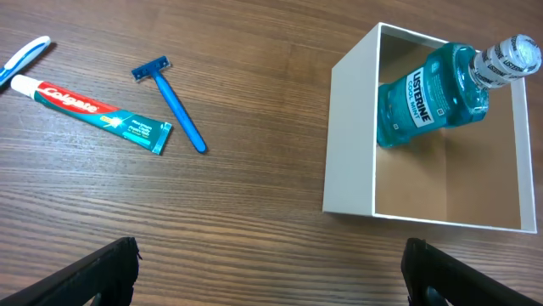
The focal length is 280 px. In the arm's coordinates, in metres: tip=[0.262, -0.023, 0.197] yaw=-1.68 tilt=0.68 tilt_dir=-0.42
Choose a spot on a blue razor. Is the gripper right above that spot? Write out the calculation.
Blue razor: at (174, 107)
Where the gripper would land: (224, 219)
Offset right in the image ~ -0.058 m
Offset up in the image ~ 0.116 m
Image right, in the arm's axes = (cos(yaw), sin(yaw)) = (cos(-1.68), sin(-1.68)) = (-0.109, -0.994)
Image up, in the arm's axes = (-sin(yaw), cos(yaw)) = (0.994, -0.109)
Move = offset right * image right + offset up * image up = -0.058 * (-0.109, -0.994) + 0.116 * (0.994, -0.109) = (0.122, 0.045) m
Target = tip + move = (0.262, -0.023) + (0.122, 0.045) = (0.384, 0.022) m
Distance to move = sqrt(0.122**2 + 0.045**2) = 0.130 m
Lined up (within 0.02 m)? 0.130 >= 0.02, so no
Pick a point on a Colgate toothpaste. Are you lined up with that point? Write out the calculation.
Colgate toothpaste: at (89, 107)
Where the gripper would land: (224, 219)
Offset right in the image ~ -0.138 m
Offset up in the image ~ 0.109 m
Image right, in the arm's axes = (cos(yaw), sin(yaw)) = (cos(-1.68), sin(-1.68)) = (-0.109, -0.994)
Image up, in the arm's axes = (-sin(yaw), cos(yaw)) = (0.994, -0.109)
Move = offset right * image right + offset up * image up = -0.138 * (-0.109, -0.994) + 0.109 * (0.994, -0.109) = (0.123, 0.125) m
Target = tip + move = (0.262, -0.023) + (0.123, 0.125) = (0.385, 0.102) m
Distance to move = sqrt(0.123**2 + 0.125**2) = 0.175 m
Lined up (within 0.02 m)? 0.175 >= 0.02, so no
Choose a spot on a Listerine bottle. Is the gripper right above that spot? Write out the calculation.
Listerine bottle: at (428, 97)
Where the gripper would land: (224, 219)
Offset right in the image ~ 0.176 m
Offset up in the image ~ 0.116 m
Image right, in the arm's axes = (cos(yaw), sin(yaw)) = (cos(-1.68), sin(-1.68)) = (-0.109, -0.994)
Image up, in the arm's axes = (-sin(yaw), cos(yaw)) = (0.994, -0.109)
Move = offset right * image right + offset up * image up = 0.176 * (-0.109, -0.994) + 0.116 * (0.994, -0.109) = (0.096, -0.188) m
Target = tip + move = (0.262, -0.023) + (0.096, -0.188) = (0.358, -0.211) m
Distance to move = sqrt(0.096**2 + (-0.188)**2) = 0.211 m
Lined up (within 0.02 m)? 0.211 >= 0.02, so no
